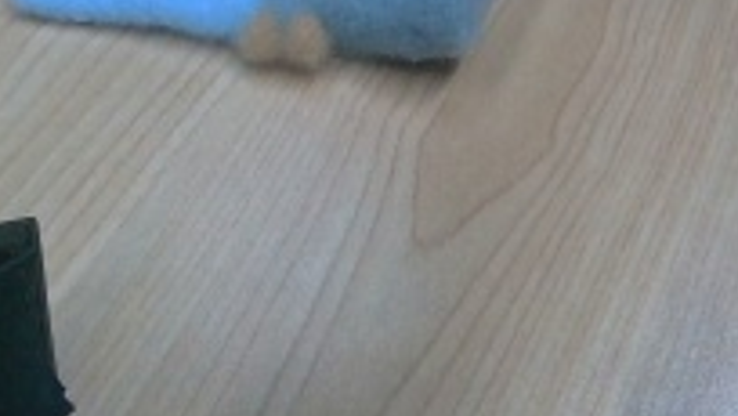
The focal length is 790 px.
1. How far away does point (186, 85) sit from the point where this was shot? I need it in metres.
0.161 m from the camera.
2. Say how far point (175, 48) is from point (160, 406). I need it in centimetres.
My estimate is 8.0 cm.
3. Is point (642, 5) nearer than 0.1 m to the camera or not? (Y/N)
N
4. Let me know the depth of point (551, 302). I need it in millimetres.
Looks like 129 mm.
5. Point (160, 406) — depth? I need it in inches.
That's 4.7 in.
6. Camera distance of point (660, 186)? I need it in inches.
Close to 5.6 in.
